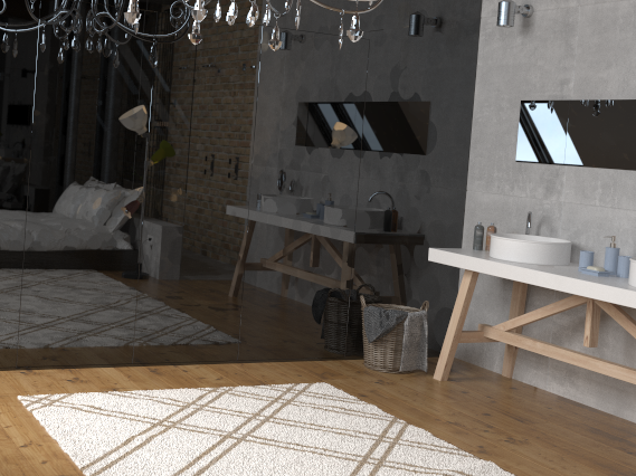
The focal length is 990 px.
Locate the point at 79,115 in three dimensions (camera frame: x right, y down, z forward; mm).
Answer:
(-1286, -660, 5245)

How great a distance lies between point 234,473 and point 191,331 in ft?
6.16

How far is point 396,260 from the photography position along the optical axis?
641 cm

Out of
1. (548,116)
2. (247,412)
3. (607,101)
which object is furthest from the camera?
(548,116)

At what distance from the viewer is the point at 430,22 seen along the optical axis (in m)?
6.33

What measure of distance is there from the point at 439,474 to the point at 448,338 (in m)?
1.83

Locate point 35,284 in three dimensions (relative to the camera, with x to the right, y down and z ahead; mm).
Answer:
(-1518, 252, 5236)

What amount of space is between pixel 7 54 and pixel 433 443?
2874mm

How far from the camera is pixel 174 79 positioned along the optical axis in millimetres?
5500

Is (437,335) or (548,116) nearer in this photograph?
(548,116)

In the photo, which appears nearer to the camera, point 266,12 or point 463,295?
point 266,12

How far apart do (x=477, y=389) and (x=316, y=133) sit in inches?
69.2

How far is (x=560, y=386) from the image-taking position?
589cm

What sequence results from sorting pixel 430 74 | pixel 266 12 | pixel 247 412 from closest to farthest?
pixel 266 12 < pixel 247 412 < pixel 430 74

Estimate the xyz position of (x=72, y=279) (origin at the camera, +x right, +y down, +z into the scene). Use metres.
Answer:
(-1.34, 0.23, 5.34)

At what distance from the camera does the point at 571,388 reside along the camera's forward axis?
5814mm

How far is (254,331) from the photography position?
234 inches

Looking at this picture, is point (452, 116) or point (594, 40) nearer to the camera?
point (594, 40)

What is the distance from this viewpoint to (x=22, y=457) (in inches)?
153

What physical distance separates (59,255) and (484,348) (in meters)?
2.77

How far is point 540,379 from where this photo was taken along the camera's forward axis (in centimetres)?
603

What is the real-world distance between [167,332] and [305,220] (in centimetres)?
109

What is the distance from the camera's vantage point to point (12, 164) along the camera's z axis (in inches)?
201
